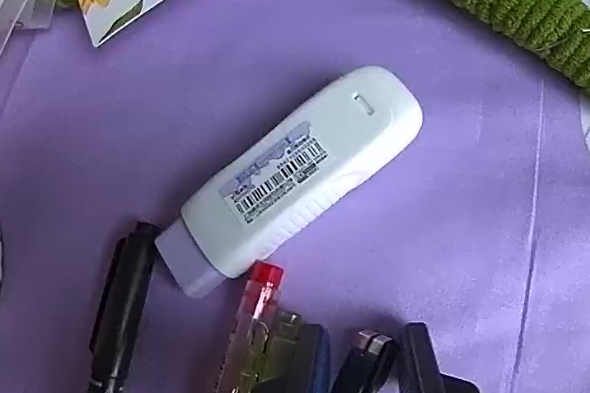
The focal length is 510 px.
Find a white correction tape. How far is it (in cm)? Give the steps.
Pixel: (294, 179)
Opposite edges: (169, 274), (405, 85)
Size in the image = √((405 − 169)² + (274 − 85)²) = 302 px
Real size ≈ 7.9 cm
Depth = focal length × real size ÷ size in the image = 510 × 7.9 ÷ 302 = 13.3 cm
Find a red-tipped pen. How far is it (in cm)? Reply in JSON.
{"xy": [242, 345], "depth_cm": 12.4}
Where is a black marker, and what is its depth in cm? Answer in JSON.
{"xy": [115, 345], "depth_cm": 12.6}
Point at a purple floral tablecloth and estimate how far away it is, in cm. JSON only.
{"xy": [532, 237], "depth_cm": 13.0}
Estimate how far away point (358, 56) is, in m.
0.151
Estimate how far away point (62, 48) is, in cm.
16.6
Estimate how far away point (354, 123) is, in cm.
12.4
